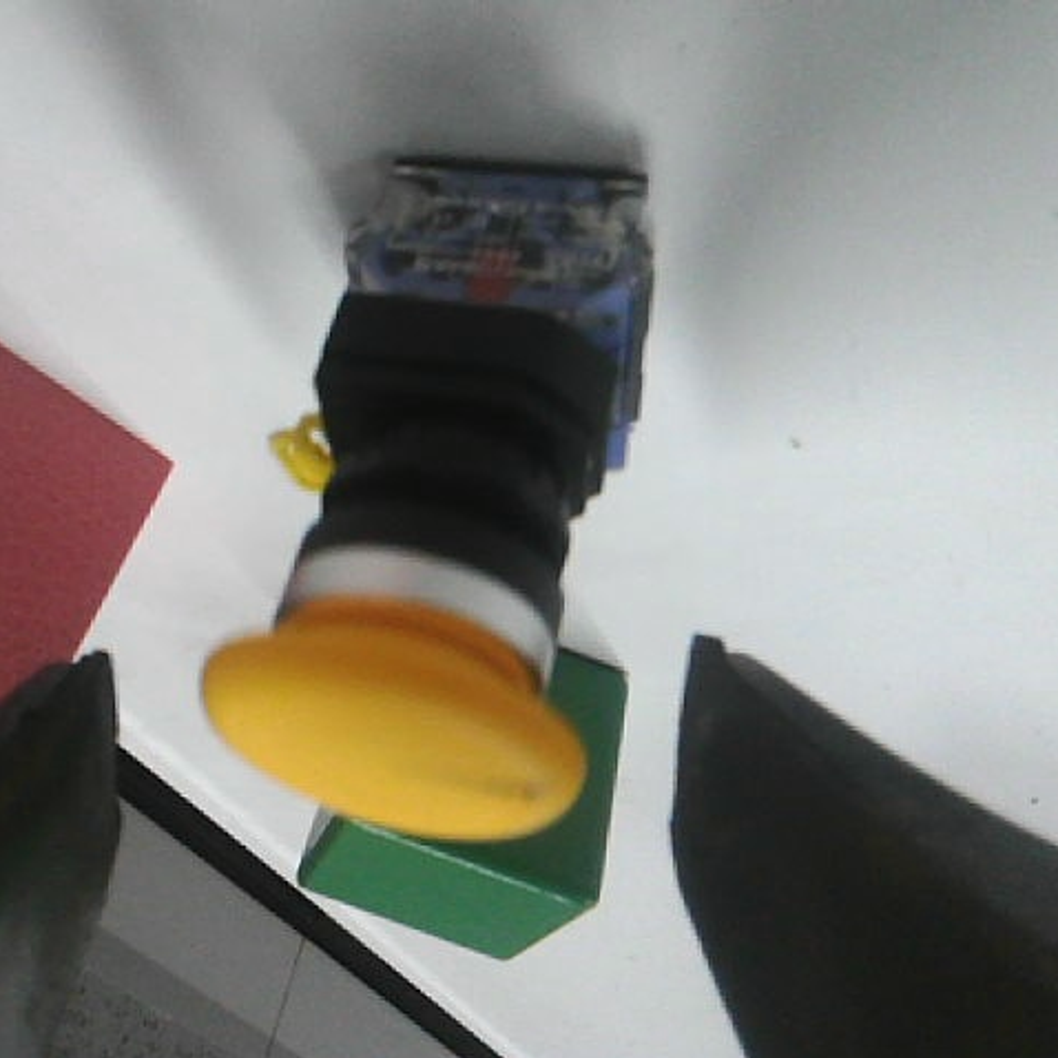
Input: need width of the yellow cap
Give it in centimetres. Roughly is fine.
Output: approximately 3cm
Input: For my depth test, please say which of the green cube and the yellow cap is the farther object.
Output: the green cube
